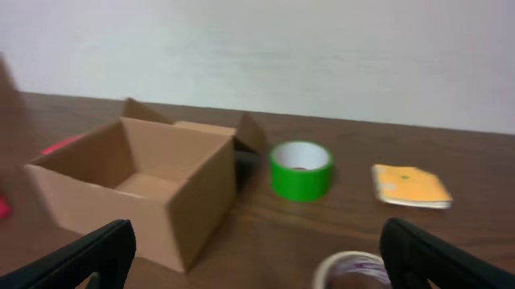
Would packing the green tape roll away shrink the tally of items right of the gripper in the camera's view? -> yes
In a per-half count of items, which half's total, left or right, does the box at pixel (143, 172) add to? -> left
